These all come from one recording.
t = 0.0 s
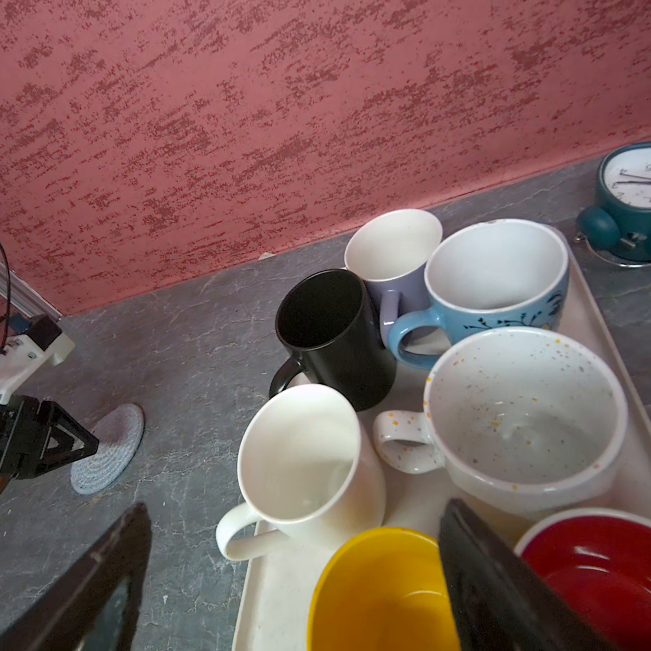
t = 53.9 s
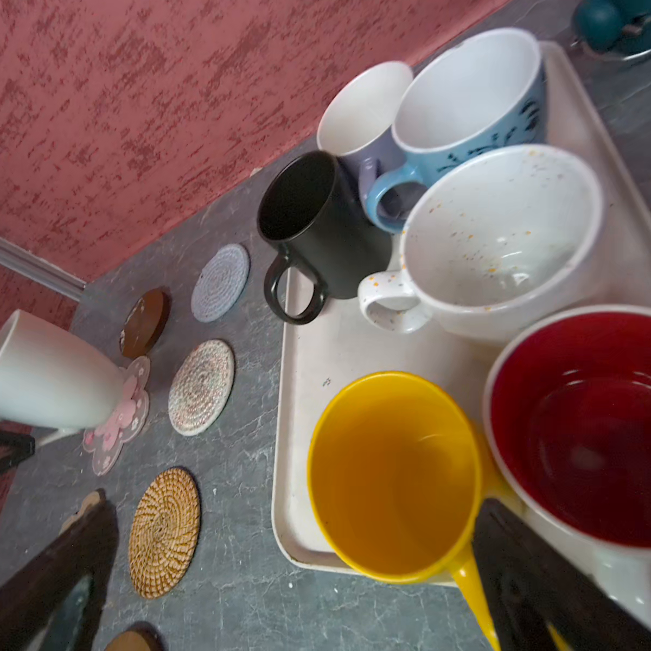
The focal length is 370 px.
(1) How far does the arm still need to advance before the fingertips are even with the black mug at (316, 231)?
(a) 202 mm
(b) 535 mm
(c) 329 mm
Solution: (a) 202 mm
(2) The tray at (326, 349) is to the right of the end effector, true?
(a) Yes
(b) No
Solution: (a) Yes
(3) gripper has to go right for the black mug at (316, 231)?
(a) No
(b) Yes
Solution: (b) Yes
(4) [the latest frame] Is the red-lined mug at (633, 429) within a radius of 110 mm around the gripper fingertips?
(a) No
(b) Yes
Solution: (a) No
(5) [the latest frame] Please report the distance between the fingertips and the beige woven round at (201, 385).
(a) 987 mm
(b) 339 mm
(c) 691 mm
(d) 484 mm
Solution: (b) 339 mm
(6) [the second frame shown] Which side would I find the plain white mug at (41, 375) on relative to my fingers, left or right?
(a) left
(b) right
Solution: (a) left
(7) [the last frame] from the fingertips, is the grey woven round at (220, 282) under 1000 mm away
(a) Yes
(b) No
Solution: (a) Yes
